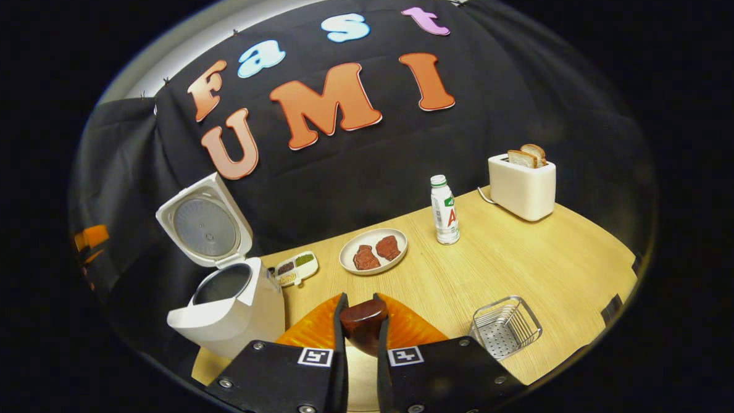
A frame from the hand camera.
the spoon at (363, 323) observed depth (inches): 3.7
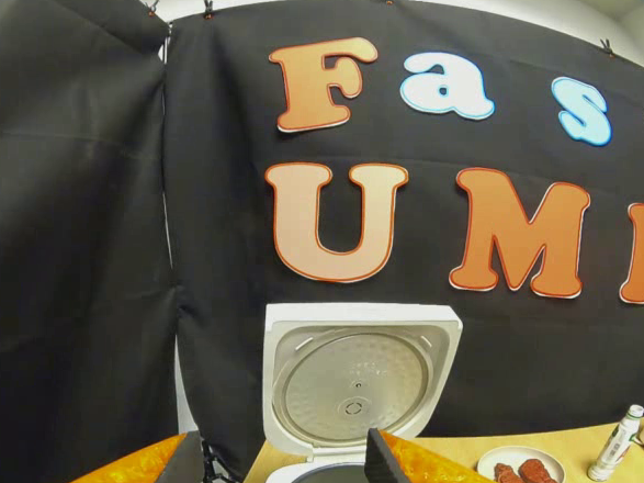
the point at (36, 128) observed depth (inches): 17.9
